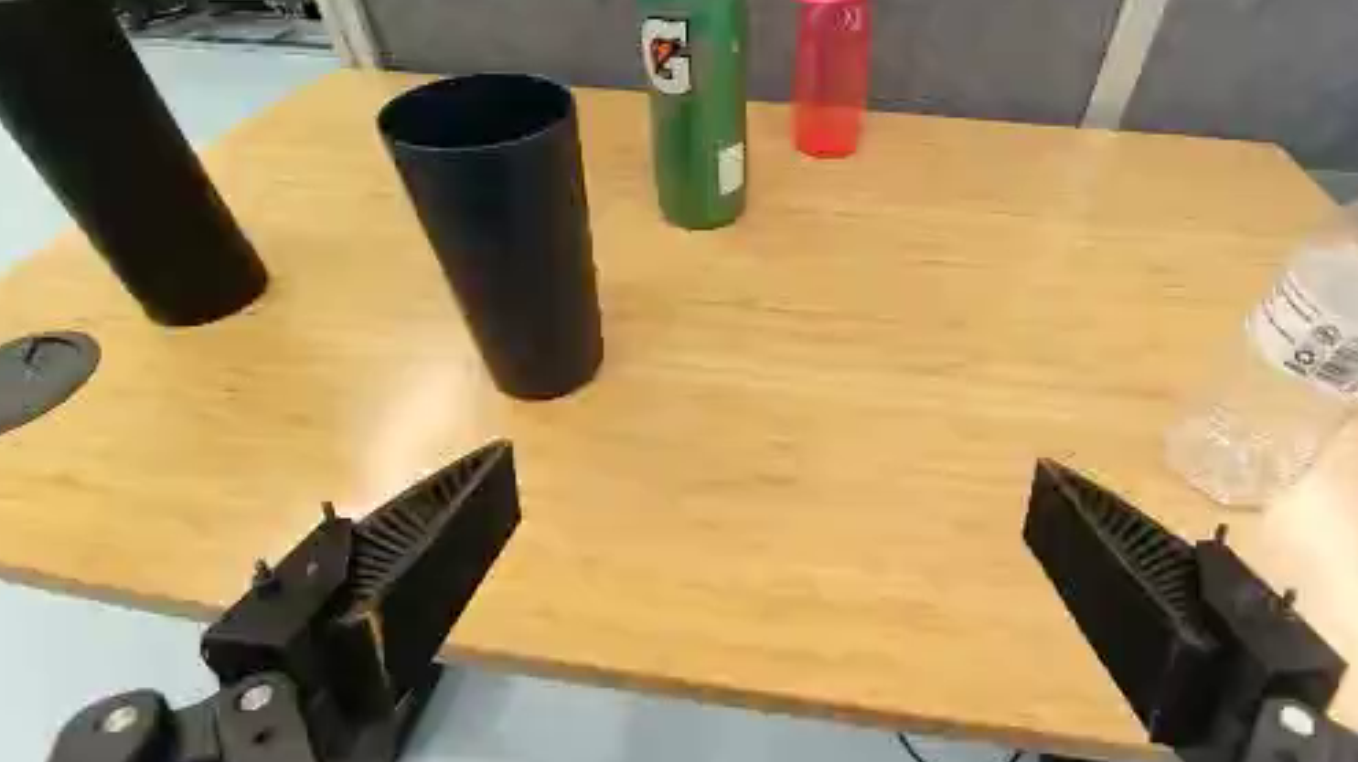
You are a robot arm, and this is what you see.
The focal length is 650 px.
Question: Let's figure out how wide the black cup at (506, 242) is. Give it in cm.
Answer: roughly 8cm

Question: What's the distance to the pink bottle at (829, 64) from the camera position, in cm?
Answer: roughly 58cm

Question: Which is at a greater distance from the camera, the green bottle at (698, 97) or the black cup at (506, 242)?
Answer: the green bottle

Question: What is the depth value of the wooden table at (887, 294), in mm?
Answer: roughly 485mm

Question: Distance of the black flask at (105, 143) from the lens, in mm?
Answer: roughly 357mm

